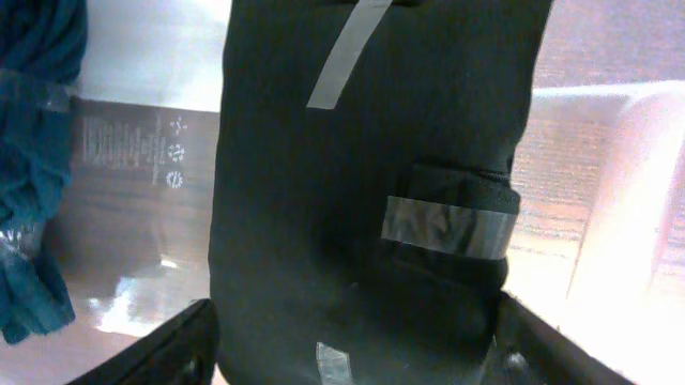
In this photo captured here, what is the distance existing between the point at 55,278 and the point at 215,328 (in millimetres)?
151

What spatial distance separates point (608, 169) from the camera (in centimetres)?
17.4

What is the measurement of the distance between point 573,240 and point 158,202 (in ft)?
0.757

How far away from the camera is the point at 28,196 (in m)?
0.162

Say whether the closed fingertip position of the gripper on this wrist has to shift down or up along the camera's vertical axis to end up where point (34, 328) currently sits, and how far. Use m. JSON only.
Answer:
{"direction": "down", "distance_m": 0.035}

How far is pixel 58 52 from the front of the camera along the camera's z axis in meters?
0.161

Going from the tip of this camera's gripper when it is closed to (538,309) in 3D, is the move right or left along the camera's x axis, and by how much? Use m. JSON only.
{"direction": "right", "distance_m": 0.110}

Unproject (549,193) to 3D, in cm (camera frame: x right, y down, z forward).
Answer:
(10.9, 0.1, 17.9)

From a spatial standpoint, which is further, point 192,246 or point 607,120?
point 192,246

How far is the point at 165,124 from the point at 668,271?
0.280m

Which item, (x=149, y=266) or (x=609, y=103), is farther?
(x=149, y=266)

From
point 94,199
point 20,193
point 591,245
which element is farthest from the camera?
point 94,199

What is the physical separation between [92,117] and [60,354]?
0.526 ft

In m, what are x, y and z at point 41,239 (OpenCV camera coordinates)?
(-0.155, 0.025, 0.179)

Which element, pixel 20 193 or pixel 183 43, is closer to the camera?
pixel 20 193

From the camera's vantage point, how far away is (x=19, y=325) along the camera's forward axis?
173mm

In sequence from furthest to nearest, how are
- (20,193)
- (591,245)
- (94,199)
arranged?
(94,199) → (591,245) → (20,193)

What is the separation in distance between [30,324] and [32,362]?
3.60 inches

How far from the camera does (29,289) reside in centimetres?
16.8

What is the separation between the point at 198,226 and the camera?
0.203 m

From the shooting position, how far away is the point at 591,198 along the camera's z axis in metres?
0.177

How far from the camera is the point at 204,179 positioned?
0.198 meters

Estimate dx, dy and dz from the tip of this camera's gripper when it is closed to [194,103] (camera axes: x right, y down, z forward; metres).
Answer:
(-0.080, -0.083, 0.096)

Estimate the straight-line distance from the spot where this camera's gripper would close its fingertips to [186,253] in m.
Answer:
0.144

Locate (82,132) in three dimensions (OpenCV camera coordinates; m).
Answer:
(-0.150, -0.035, 0.201)

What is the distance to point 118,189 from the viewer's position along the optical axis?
0.205m

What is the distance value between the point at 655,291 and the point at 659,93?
10.2cm
